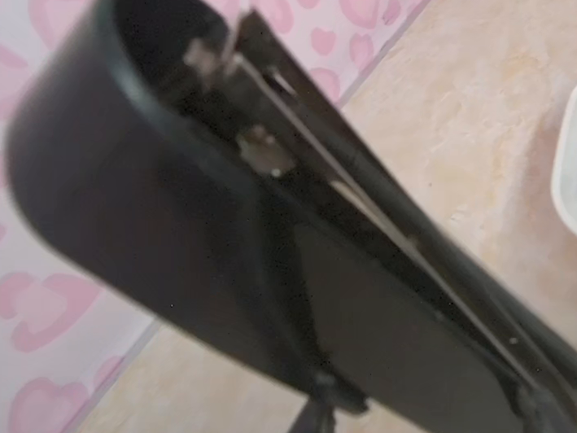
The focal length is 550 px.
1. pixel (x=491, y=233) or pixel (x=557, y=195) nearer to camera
pixel (x=557, y=195)
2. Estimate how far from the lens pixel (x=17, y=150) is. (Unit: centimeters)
7.6
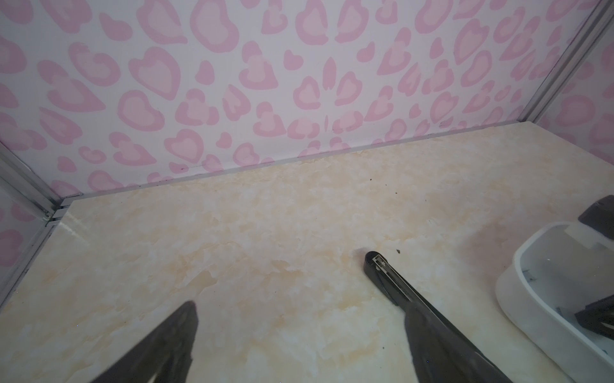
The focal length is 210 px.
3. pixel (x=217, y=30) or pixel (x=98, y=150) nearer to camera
pixel (x=217, y=30)
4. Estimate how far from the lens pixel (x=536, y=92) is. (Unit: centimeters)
57.2
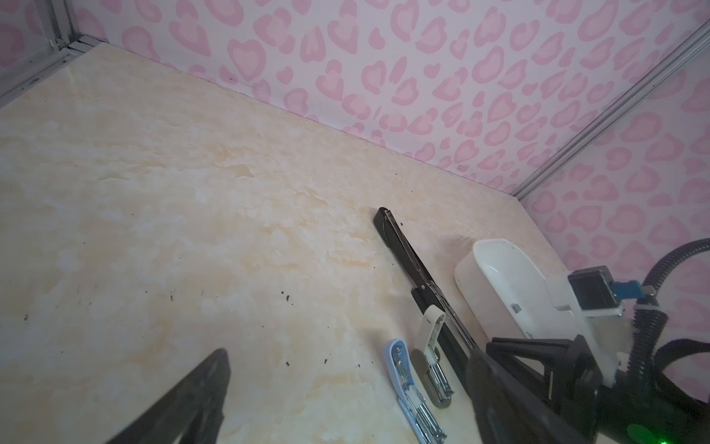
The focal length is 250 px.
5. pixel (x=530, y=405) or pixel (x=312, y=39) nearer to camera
pixel (x=530, y=405)
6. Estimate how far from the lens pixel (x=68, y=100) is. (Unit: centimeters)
33.4
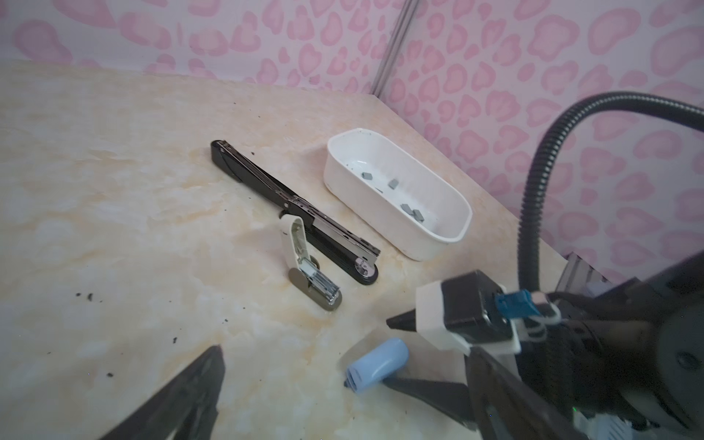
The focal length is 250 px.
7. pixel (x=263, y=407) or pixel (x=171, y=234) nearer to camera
pixel (x=263, y=407)
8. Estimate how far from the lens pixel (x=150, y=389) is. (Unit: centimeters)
18.4
